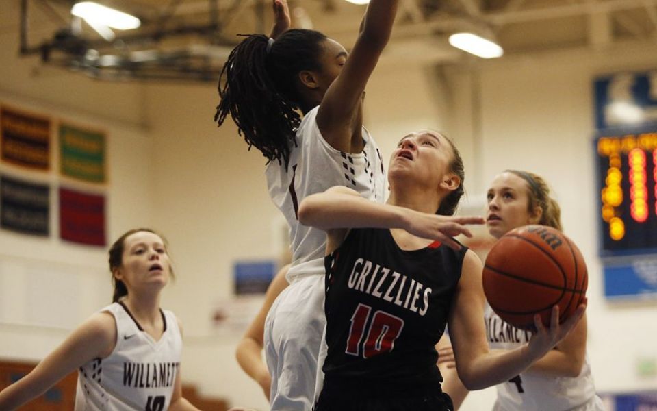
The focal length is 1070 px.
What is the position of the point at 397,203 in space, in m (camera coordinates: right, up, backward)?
(0.21, 0.01, -3.21)

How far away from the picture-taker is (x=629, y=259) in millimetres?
11953

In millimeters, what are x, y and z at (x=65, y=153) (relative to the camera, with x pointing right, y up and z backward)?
(-3365, 661, -13633)

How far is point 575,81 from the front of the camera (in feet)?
42.8

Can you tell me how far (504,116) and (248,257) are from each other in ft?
12.6

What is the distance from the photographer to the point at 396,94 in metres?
13.4

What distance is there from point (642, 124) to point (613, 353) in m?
2.64

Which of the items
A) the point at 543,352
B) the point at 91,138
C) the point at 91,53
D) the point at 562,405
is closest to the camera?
the point at 543,352

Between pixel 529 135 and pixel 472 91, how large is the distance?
0.98m

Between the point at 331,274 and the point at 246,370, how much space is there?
5.31 ft

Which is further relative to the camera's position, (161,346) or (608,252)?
(608,252)

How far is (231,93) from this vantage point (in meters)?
3.68

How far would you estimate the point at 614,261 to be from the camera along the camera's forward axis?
39.7ft

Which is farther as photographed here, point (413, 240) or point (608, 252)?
point (608, 252)

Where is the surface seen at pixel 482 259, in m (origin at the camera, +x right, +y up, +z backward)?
(1.75, -0.62, -12.08)

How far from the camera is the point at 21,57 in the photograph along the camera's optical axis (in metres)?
12.8

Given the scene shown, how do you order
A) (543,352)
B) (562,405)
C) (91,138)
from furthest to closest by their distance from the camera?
(91,138) > (562,405) > (543,352)

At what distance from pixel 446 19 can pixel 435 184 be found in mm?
9878

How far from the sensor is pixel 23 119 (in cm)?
1311

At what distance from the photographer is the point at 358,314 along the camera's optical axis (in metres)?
3.02

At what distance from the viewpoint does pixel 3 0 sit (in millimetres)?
12938

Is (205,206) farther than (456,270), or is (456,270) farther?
(205,206)

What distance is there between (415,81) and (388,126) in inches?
25.6
